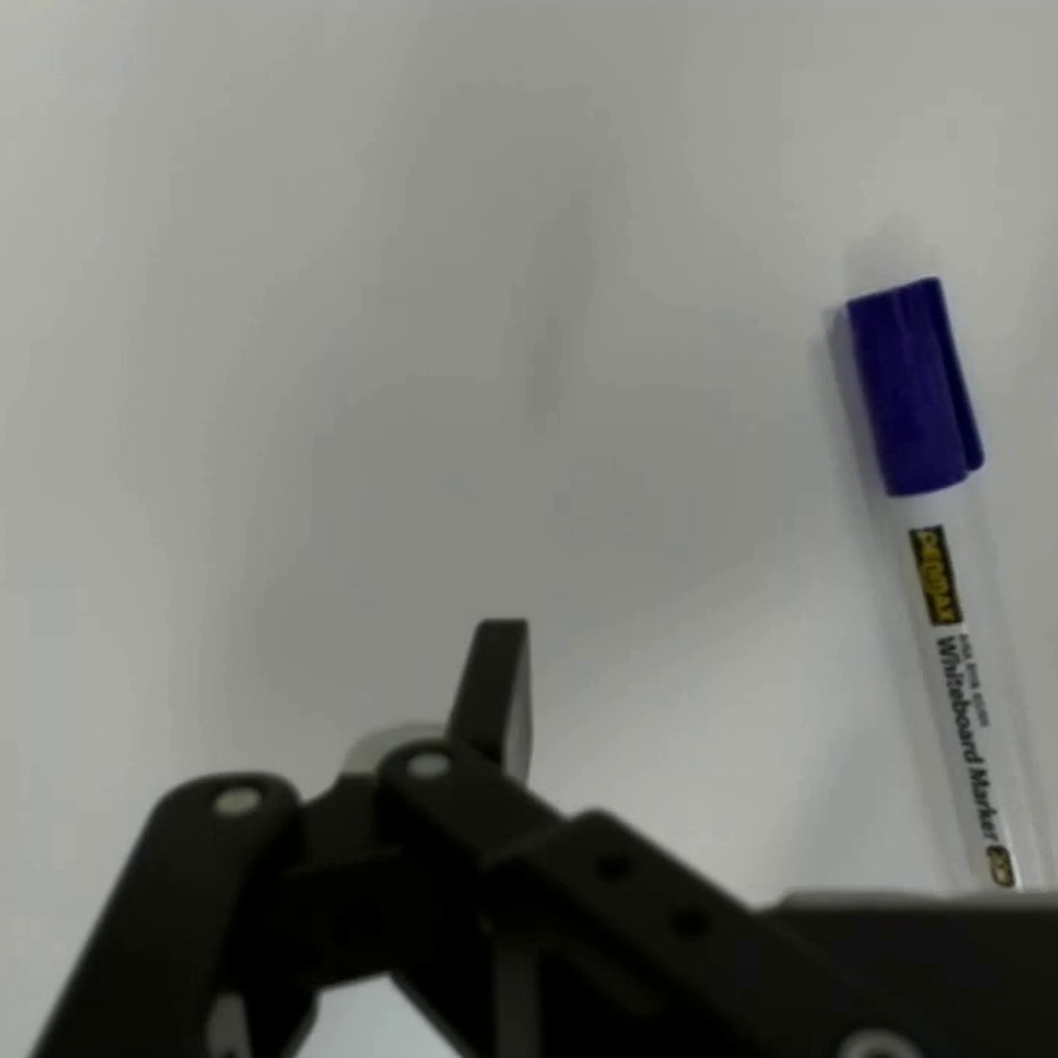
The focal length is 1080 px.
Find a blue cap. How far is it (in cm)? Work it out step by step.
Pixel: (920, 413)
Opposite edges: (888, 290), (939, 489)
Span in the image = sqrt((939 - 888)^2 + (489 - 290)^2) = 205 px
Physical span: about 3.8 cm
Depth = focal length * physical span / span in the image = 1080 * 3.8 / 205 = 20.0 cm
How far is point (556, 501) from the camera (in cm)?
21.8
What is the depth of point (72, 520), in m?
0.219
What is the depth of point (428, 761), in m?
0.115
